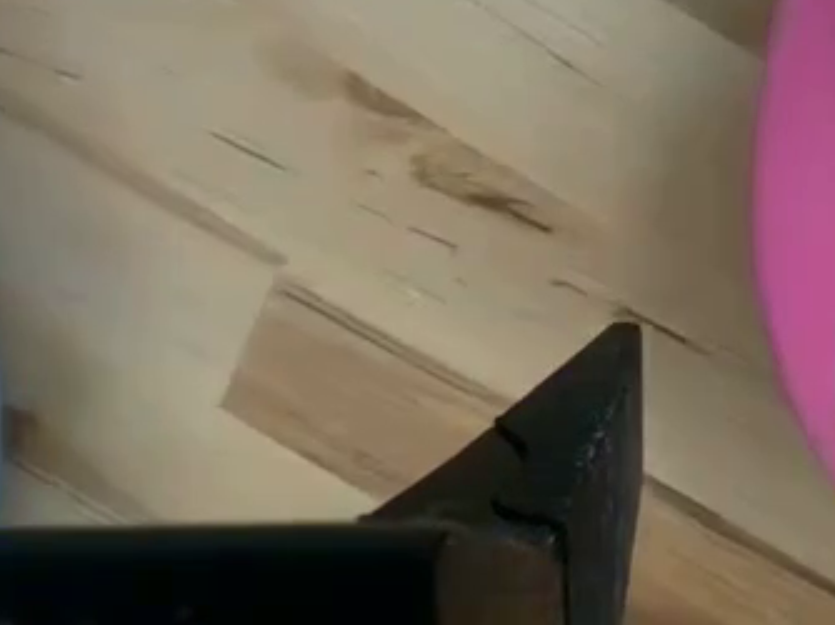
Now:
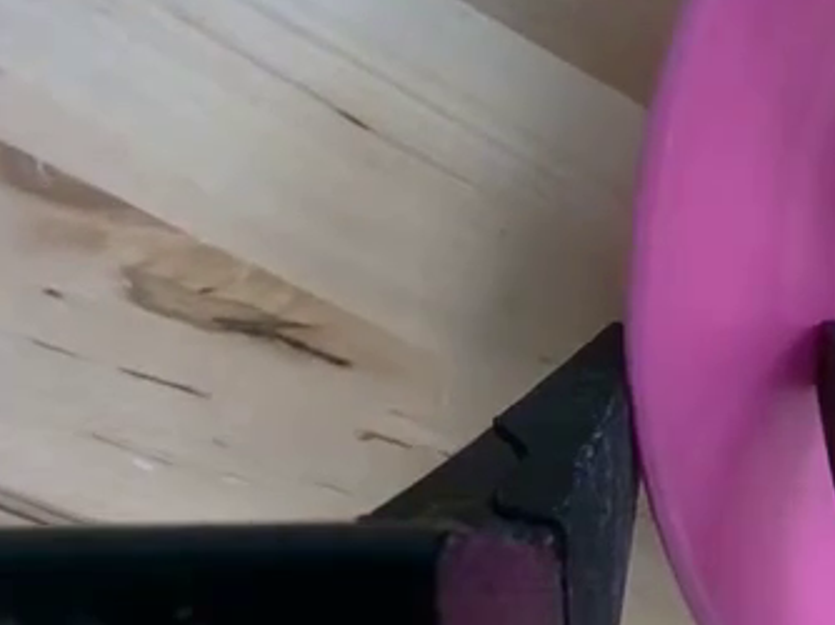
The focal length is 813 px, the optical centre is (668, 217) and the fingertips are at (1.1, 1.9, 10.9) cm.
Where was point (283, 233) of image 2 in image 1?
[515, 138]
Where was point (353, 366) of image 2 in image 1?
[553, 232]
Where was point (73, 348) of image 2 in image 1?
[380, 210]
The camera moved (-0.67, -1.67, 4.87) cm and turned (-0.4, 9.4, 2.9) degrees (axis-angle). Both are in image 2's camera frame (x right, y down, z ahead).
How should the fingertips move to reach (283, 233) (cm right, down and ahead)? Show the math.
Match in image 1: (515, 138)
Lens distortion: small
Without the rotation = (515, 138) rotated by (0.4, -9.4, -2.9) degrees = (367, 140)
Shift in y = 140 - 233 = -93 px
Pixels from centre = 140 - 217 = -77 px
Depth = (focal length * move down - pixels from centre * move ahead) / shift = (813 * (-1.67) - (-77) * 4.87) / (-93) = (-1357.71 - (-374.99)) / (-93) = -982.72 / (-93) = 10.6 cm
Right of the camera = (x - centre x) * depth / focal length = (283 - 668) * 10.6 / 813 = -5.0 cm
Down from the camera = (y - centre y) * depth / focal length = (233 - 217) * 10.6 / 813 = 0.2 cm
Offset = (right, down, depth) - fingertips = (-5.0, 0.2, 10.6) - (1.1, 1.9, 10.9) = (-6.1, -1.7, -0.3) cm
Is that point where the fingertips would close? no
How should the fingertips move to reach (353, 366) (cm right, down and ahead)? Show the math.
Match in image 1: (553, 232)
Lens distortion: small
Without the rotation = (553, 232) rotated by (0.4, -9.4, -2.9) degrees = (413, 236)
Shift in y = 236 - 366 = -130 px
Pixels from centre = 236 - 217 = 19 px
Depth = (focal length * move down - pixels from centre * move ahead) / shift = (813 * (-1.67) - 19 * 4.87) / (-130) = (-1357.71 - 92.53) / (-130) = -1450.24 / (-130) = 11.2 cm
Right of the camera = (x - centre x) * depth / focal length = (353 - 668) * 11.2 / 813 = -4.3 cm
Down from the camera = (y - centre y) * depth / focal length = (366 - 217) * 11.2 / 813 = 2.1 cm
Offset = (right, down, depth) - fingertips = (-4.3, 2.1, 11.2) - (1.1, 1.9, 10.9) = (-5.4, 0.2, 0.3) cm
Is that point where the fingertips would close? no
